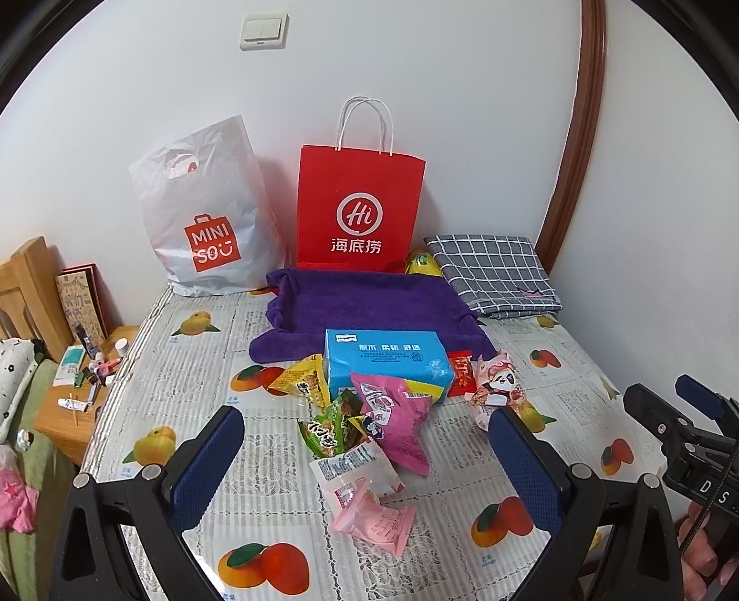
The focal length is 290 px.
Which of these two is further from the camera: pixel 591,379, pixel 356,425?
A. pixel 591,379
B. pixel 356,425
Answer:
A
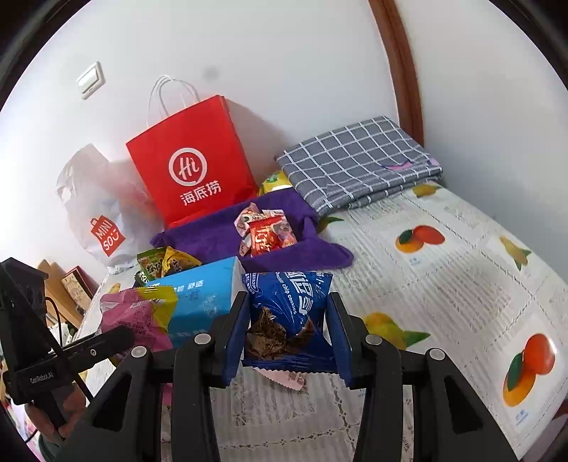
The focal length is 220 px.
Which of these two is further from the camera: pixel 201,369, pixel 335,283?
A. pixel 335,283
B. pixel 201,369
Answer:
A
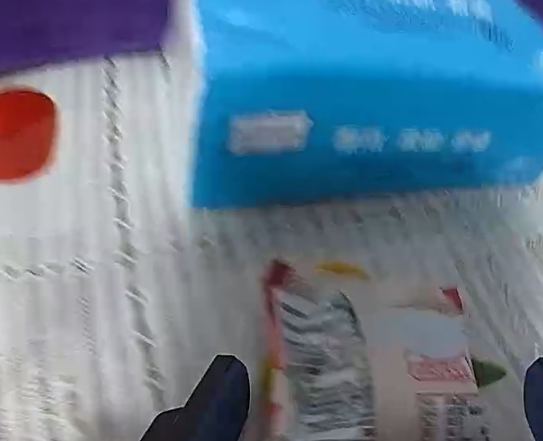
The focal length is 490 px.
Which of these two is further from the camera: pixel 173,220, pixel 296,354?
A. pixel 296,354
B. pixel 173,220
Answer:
B
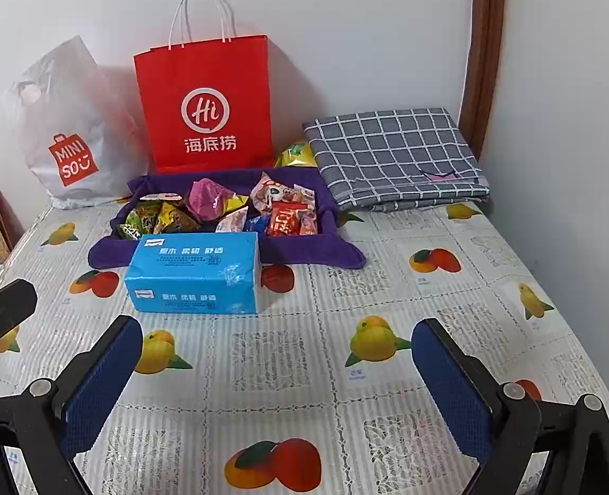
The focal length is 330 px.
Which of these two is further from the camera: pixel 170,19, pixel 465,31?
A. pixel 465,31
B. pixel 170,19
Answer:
A
